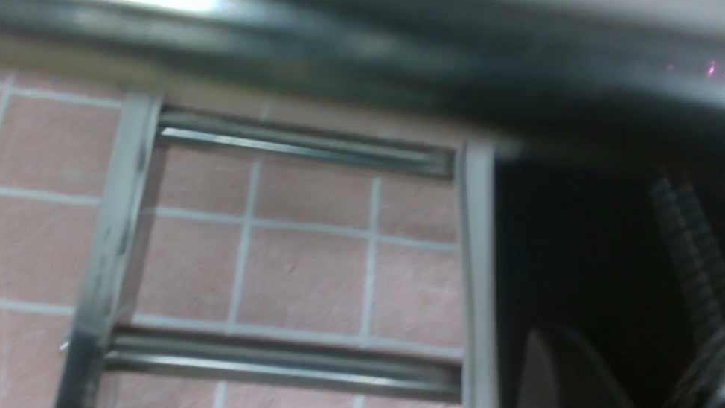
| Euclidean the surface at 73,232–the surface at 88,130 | 42 mm |
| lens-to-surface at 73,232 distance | 239 mm |
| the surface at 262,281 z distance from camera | 247 mm |
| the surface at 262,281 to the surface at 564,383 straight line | 164 mm |
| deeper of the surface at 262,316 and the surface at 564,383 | The surface at 262,316 |
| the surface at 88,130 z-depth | 255 mm |
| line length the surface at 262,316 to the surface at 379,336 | 44 mm |
